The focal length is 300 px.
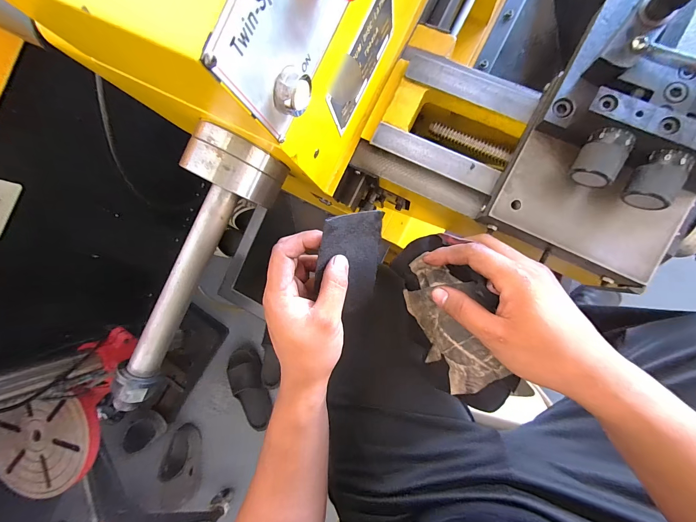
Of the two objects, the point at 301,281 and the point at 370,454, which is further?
the point at 370,454

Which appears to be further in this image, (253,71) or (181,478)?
(181,478)

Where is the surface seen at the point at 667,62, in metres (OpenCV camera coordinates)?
(0.248, -0.155, 0.232)

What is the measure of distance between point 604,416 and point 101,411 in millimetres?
1328

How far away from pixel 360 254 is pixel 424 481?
0.976 feet

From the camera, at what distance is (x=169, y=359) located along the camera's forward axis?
0.949 meters

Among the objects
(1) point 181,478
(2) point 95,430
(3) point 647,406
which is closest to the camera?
(3) point 647,406

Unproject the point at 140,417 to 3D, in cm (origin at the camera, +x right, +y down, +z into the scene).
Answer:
(-71.8, 54.1, 103.4)

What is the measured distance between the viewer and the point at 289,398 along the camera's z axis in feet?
0.882

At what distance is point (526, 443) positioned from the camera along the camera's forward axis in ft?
1.312

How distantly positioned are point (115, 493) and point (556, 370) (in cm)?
144.0

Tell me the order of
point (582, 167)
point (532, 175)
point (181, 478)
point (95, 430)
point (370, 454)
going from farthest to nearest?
point (181, 478) → point (95, 430) → point (370, 454) → point (532, 175) → point (582, 167)

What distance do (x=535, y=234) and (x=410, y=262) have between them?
11.9 centimetres

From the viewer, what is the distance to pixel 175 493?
39.31 inches

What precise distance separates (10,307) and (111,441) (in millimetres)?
603

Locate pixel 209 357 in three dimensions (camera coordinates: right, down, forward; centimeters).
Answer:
(-47.2, 32.8, 101.8)

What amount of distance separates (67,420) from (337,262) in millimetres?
844

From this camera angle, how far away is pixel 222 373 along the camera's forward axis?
39.85 inches

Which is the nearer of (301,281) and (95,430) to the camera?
(301,281)

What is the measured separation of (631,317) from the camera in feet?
2.239

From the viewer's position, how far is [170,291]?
289mm

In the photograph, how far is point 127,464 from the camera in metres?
1.019

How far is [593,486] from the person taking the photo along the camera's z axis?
34.2 centimetres
